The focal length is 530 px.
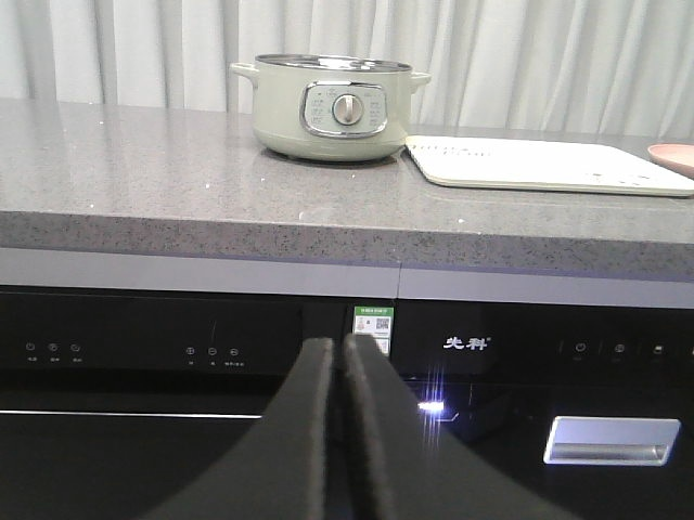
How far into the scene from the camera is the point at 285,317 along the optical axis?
60.4 cm

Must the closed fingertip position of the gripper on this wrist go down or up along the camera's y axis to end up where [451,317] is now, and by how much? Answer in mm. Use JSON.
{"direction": "down", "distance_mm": 63}

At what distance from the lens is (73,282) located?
57.2cm

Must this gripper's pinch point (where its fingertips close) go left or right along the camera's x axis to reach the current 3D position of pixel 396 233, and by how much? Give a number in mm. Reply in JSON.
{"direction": "right", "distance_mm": 63}

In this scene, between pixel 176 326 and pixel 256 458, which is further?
pixel 176 326

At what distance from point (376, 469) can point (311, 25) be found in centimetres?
109.5

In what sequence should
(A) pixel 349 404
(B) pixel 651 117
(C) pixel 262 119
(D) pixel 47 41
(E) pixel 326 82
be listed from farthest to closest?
(B) pixel 651 117 → (D) pixel 47 41 → (C) pixel 262 119 → (E) pixel 326 82 → (A) pixel 349 404

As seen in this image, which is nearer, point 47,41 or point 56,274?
point 56,274

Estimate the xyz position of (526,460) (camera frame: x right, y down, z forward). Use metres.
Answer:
(0.245, 0.290, 0.695)

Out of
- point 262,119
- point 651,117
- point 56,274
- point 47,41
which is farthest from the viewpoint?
point 651,117

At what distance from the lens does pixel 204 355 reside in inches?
24.29

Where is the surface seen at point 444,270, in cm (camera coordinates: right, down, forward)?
(11.8, 3.7, 58.3)

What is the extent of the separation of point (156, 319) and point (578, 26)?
983mm

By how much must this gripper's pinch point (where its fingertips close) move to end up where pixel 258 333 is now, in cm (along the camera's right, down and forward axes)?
(-8.8, 8.0, 48.9)

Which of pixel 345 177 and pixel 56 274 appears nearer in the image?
pixel 56 274

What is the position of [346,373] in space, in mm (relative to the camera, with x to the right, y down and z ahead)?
(2, 27, 105)

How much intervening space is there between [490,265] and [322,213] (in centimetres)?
18.9

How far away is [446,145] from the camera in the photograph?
0.92 metres

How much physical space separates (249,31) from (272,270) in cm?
67.3

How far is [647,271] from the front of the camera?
580mm

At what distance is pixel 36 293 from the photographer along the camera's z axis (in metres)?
0.57

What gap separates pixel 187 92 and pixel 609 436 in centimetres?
96.4

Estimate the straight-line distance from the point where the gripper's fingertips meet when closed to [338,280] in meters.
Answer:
0.47

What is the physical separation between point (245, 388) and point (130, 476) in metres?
0.19

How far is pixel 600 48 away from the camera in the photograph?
3.689 ft

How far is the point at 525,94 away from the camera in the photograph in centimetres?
115.0

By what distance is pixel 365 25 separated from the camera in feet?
3.58
